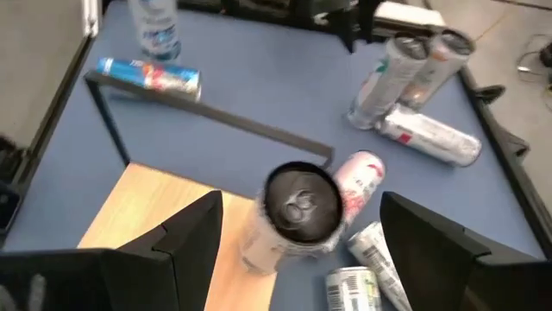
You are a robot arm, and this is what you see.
Am I right that the can at (x=297, y=207) is closer to the camera than the spot at (x=525, y=259), or not? (Y/N) N
